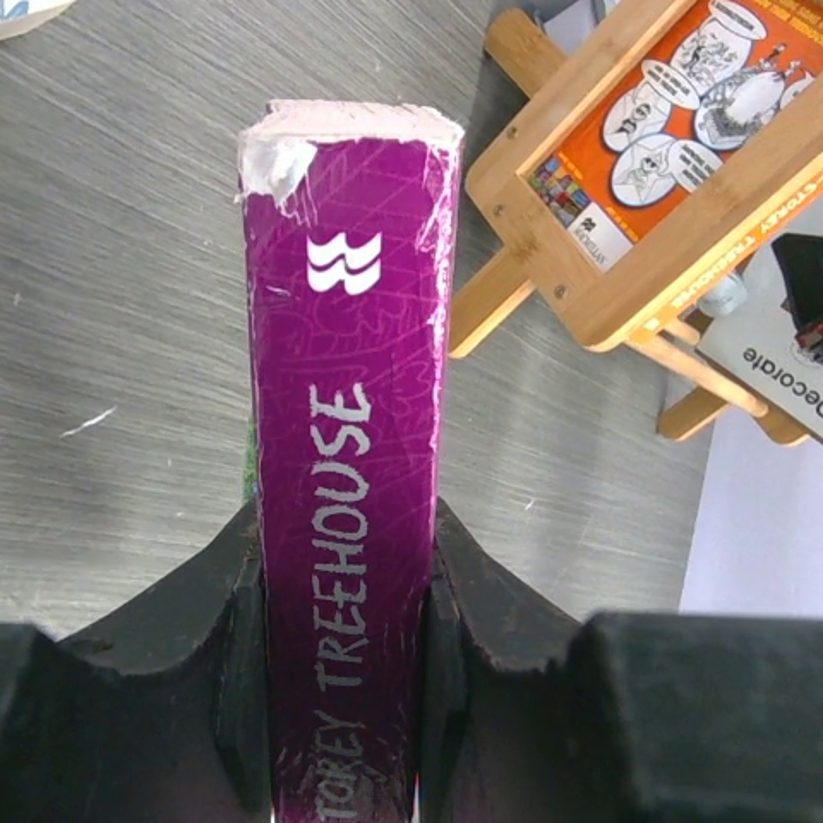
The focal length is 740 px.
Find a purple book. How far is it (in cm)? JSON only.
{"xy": [348, 163], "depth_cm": 7.5}
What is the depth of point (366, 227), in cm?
7.7
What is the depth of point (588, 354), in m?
0.58
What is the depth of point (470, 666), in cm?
6.5
